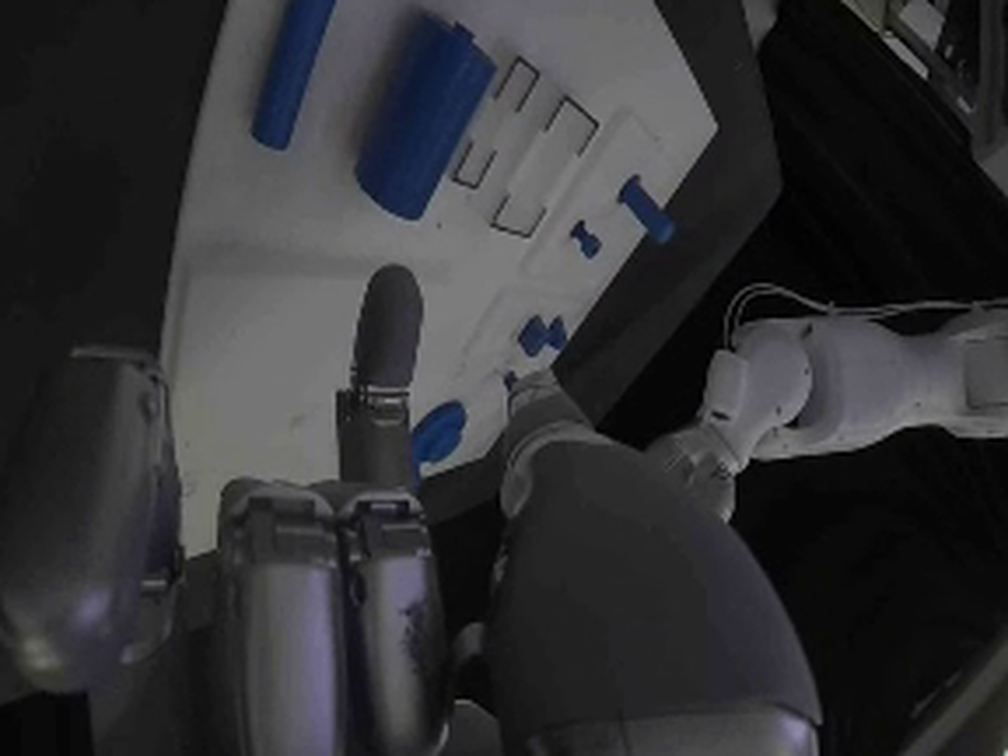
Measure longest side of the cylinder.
0.060 m

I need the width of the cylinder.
0.031 m

